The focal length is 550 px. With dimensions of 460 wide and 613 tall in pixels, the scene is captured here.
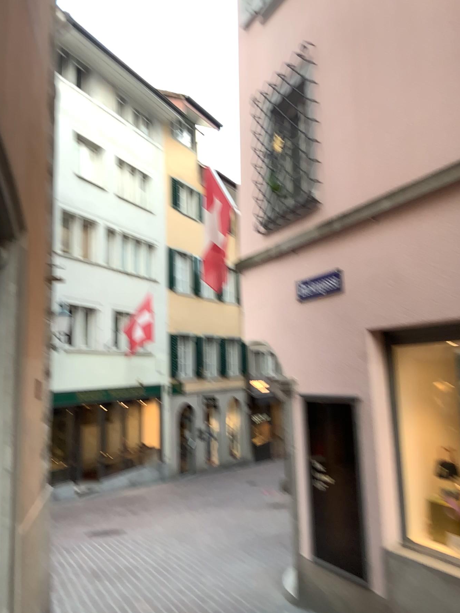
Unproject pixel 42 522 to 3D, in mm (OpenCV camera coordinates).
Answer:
(-1364, 1573, 4069)

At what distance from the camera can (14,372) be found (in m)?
3.12

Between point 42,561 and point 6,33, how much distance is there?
135 inches

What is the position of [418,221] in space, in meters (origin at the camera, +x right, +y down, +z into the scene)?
(1.44, -0.64, 4.21)

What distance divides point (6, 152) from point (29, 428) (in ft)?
5.67

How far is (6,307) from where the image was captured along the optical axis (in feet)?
10.2

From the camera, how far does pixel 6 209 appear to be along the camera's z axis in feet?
9.77

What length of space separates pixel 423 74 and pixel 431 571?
12.1ft

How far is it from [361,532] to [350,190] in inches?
118

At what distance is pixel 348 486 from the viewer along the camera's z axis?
503 centimetres

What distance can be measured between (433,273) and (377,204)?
84 centimetres

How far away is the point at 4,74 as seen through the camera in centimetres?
258

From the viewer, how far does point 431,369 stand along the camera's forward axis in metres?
4.82

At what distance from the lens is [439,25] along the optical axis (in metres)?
4.00

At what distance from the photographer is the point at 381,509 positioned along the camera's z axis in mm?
4538

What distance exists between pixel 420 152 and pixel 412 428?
2322 millimetres

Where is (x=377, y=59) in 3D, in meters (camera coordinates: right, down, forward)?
(1.25, -2.10, 4.66)

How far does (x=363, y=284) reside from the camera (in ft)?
15.6
